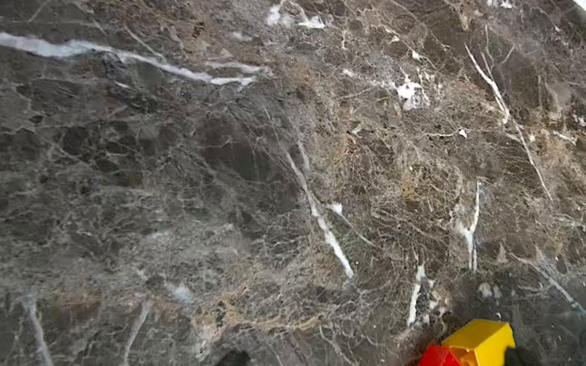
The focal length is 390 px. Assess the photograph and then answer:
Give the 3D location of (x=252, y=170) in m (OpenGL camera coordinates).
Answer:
(-0.021, 0.008, -0.242)

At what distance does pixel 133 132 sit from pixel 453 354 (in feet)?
0.74

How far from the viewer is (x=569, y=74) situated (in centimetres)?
40.9

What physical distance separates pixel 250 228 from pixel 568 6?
493 millimetres

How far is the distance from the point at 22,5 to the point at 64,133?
0.204 feet

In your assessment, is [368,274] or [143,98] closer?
[143,98]

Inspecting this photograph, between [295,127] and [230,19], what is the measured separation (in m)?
0.07

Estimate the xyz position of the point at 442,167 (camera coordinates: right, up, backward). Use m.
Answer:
(0.121, 0.012, -0.302)

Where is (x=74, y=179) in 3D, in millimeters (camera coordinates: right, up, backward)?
(-99, 3, -210)

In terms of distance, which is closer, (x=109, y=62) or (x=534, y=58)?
(x=109, y=62)

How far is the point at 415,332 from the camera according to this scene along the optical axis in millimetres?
268

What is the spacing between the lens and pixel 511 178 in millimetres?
334

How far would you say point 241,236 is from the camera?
23.4 centimetres

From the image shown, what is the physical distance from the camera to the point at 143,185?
0.22 meters

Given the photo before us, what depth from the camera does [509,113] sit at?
34.9cm

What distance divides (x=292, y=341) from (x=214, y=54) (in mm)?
163

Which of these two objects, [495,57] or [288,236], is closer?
[288,236]

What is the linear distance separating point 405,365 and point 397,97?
0.18 metres

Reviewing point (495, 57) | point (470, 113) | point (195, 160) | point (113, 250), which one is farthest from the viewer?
point (495, 57)

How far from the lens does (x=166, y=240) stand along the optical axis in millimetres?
220

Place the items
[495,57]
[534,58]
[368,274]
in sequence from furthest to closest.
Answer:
[534,58] > [495,57] > [368,274]

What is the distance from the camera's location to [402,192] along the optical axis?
28.2cm

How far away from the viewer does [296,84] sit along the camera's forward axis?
26.4 cm
